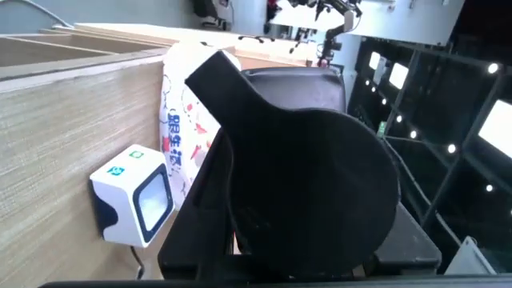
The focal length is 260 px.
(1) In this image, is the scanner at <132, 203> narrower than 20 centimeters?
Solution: yep
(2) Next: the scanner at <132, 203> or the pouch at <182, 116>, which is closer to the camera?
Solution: the scanner
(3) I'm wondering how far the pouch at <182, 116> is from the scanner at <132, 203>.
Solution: 168 millimeters
